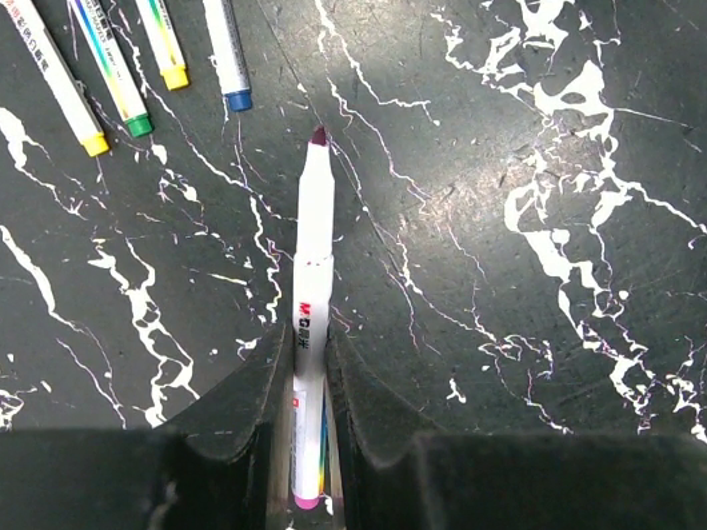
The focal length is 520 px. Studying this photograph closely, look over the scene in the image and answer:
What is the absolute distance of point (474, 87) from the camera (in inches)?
8.66

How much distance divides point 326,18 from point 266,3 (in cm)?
2.5

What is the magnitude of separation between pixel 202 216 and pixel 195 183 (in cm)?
1.6

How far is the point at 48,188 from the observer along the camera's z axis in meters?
0.234

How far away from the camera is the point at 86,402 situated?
27.4cm

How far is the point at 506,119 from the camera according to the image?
0.736ft

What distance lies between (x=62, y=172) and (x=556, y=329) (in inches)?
9.62

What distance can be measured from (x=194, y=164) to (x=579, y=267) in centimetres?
18.2

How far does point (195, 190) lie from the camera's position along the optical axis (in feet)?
0.769

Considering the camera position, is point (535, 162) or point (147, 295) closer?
point (535, 162)

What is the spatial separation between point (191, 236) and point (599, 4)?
0.196m

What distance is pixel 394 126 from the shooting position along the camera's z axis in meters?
0.225

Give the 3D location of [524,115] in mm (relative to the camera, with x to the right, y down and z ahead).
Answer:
(71, -62, 224)

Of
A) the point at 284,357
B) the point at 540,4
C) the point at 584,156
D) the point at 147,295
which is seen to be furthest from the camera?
the point at 147,295

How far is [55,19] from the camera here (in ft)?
0.686

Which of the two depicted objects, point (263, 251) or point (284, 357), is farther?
point (263, 251)

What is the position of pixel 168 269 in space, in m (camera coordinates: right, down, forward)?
(-0.089, 0.002, 0.247)

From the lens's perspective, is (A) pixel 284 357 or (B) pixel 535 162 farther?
(B) pixel 535 162

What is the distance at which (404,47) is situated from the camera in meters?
0.214

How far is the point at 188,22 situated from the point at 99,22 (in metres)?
0.035

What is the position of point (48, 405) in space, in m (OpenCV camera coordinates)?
(-0.168, 0.077, 0.275)

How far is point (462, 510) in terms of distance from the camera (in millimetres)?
32

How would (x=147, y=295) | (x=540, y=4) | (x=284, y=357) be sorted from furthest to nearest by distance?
(x=147, y=295), (x=540, y=4), (x=284, y=357)
